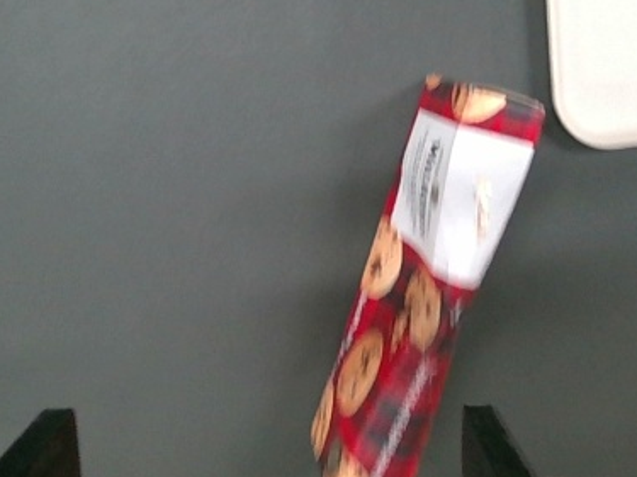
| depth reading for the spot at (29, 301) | 41 centimetres. |
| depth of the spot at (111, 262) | 40 centimetres. |
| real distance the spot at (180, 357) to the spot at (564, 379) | 25 centimetres. |
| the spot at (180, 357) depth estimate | 42 centimetres. |
